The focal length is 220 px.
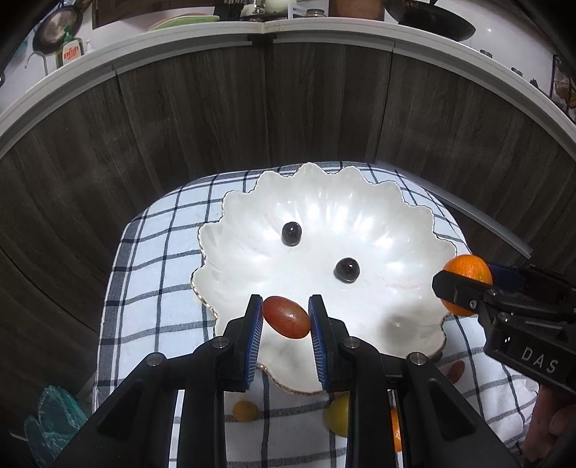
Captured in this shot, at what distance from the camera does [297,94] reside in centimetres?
54.3

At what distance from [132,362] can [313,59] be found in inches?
28.49

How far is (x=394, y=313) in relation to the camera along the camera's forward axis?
21.9 cm

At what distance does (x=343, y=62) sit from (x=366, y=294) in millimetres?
543

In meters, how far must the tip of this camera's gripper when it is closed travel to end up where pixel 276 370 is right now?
0.064

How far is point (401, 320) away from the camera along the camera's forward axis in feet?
0.686

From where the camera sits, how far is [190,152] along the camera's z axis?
0.503m

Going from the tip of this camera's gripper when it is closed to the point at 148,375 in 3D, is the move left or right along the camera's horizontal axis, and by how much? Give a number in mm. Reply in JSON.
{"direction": "left", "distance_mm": 47}

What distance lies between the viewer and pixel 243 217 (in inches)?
10.68

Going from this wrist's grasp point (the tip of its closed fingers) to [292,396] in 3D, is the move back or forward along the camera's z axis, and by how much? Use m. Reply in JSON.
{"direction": "forward", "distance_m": 0.046}

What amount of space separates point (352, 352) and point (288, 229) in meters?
0.215

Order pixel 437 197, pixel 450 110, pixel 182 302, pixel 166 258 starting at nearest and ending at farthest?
pixel 182 302, pixel 166 258, pixel 450 110, pixel 437 197

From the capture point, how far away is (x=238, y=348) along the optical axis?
0.256ft

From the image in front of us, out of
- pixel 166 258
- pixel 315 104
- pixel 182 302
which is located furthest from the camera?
pixel 315 104

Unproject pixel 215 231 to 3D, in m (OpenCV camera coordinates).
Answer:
(-0.077, -0.015, 0.237)

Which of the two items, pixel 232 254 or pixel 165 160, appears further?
pixel 165 160

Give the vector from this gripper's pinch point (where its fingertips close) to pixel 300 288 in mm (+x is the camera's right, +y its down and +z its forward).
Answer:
(18, 15, 117)

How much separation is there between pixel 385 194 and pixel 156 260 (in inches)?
13.17

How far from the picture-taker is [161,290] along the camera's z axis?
0.813 feet

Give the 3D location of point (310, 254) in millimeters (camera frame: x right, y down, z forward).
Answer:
(33, 12, 280)

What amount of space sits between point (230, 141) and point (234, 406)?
0.646 meters

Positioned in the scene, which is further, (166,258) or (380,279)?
(166,258)

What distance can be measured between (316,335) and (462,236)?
37.1 centimetres

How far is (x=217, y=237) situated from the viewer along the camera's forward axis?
237 mm

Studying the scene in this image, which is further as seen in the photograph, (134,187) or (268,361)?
(134,187)

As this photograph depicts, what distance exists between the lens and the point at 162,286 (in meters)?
0.251

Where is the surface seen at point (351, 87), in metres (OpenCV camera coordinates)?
(0.171, -0.402, 0.442)
